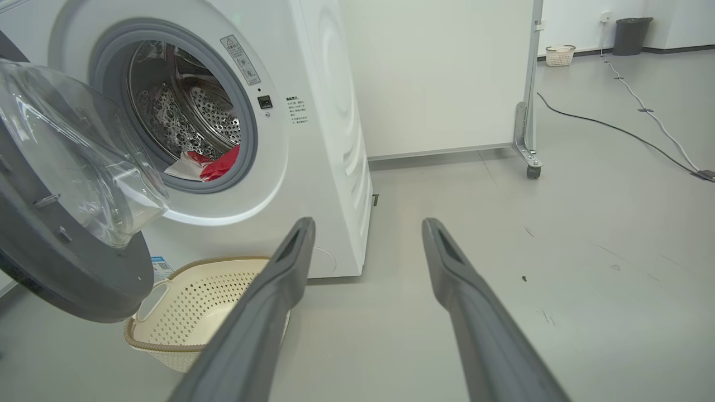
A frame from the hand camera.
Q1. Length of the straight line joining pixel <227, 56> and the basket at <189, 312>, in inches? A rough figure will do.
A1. 23 inches.

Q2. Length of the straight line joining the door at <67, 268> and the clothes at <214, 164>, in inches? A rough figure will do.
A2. 16 inches.

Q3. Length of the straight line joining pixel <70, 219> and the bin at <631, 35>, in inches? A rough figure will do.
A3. 137 inches.

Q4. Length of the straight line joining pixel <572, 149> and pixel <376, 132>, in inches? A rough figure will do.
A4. 32 inches.

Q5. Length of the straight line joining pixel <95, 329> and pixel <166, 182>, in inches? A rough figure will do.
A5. 21 inches.

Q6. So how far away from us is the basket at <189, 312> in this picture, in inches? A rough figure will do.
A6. 26 inches.

